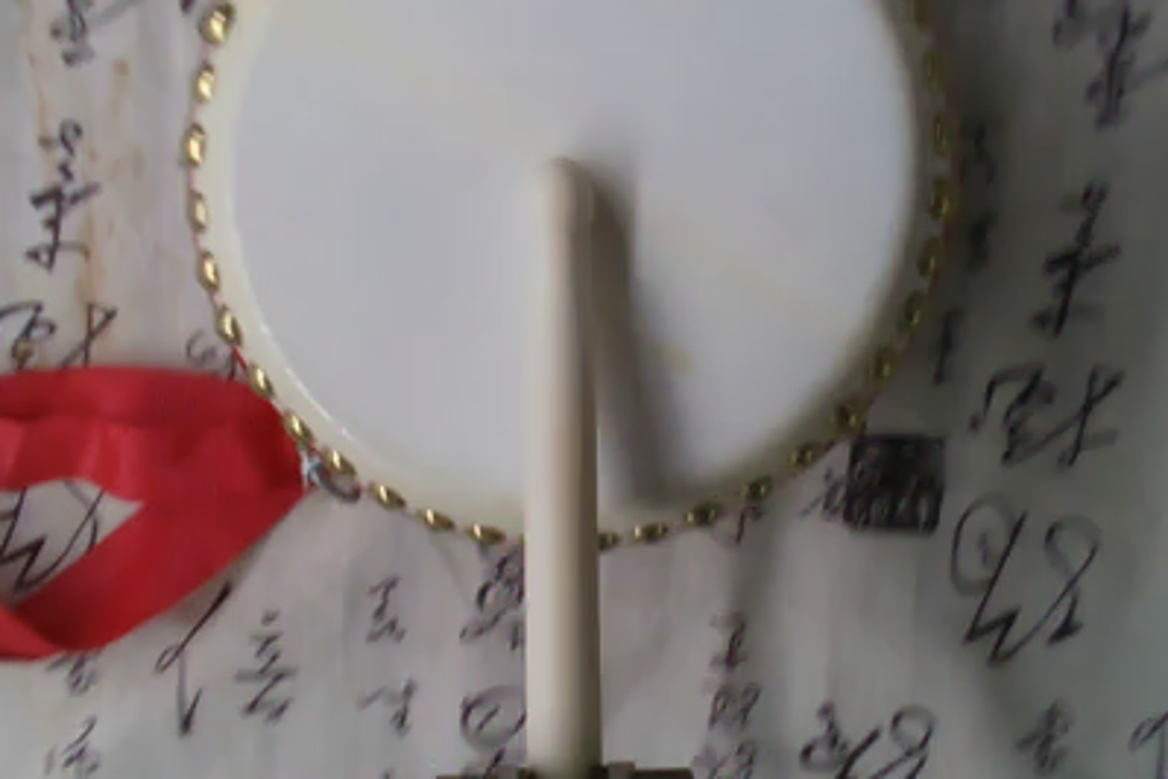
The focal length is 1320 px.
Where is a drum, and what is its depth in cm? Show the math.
Location: (689, 48)
Edges: (191, 229), (946, 229)
Apparent size = 946 - 191 = 755 px
Physical size ≈ 16.1 cm
Depth = focal length · physical size / apparent size = 1320 · 16.1 / 755 = 28.1 cm
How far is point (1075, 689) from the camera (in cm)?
40.5
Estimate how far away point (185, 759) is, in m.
0.42
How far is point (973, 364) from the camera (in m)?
0.39
